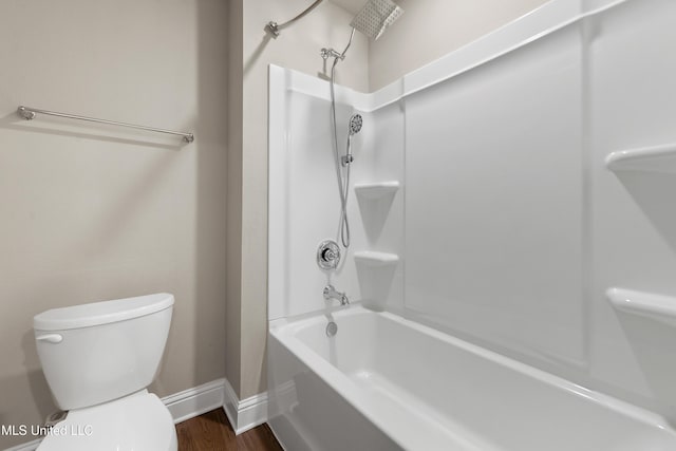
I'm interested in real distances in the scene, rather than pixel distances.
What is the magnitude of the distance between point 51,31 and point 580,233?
231cm

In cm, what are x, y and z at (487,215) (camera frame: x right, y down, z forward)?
(69, -4, 131)

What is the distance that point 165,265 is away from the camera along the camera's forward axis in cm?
148

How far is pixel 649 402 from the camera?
0.90 metres

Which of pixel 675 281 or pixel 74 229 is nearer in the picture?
pixel 675 281

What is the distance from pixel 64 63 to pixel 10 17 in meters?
0.21

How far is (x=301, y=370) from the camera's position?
3.89ft

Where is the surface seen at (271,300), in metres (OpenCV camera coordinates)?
(-0.36, 0.41, 1.54)

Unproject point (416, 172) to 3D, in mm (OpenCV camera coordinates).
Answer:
(453, -304, 1625)

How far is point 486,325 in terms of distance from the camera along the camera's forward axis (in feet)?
4.30

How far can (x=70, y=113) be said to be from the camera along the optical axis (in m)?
1.26

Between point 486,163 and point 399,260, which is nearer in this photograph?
point 486,163

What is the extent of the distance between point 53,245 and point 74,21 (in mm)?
1006

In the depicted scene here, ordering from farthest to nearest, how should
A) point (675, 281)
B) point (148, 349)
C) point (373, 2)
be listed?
1. point (373, 2)
2. point (148, 349)
3. point (675, 281)

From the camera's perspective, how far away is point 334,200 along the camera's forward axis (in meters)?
1.79

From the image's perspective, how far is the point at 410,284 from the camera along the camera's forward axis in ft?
5.41

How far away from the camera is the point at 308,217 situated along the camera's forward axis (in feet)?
5.53

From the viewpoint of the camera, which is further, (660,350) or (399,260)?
(399,260)

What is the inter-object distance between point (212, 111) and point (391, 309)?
5.23 ft

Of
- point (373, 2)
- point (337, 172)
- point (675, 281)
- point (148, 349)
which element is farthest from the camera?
point (337, 172)

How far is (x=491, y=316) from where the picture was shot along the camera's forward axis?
1.29 meters

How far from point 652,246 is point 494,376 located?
2.43ft

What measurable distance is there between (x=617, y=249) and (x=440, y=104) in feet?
3.26
